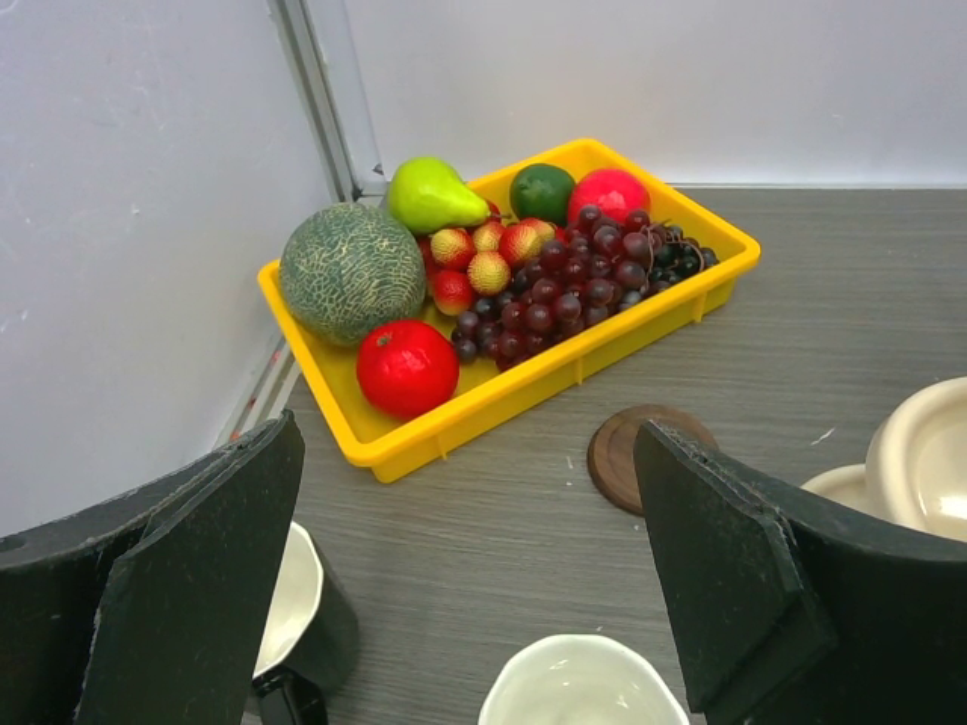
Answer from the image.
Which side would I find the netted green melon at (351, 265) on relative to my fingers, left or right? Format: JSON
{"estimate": "left"}
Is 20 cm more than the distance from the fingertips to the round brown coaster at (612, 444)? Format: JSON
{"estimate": false}
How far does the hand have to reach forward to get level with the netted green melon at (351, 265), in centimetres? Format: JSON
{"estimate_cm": 26.3}
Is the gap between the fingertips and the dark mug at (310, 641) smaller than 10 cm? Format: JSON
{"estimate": false}
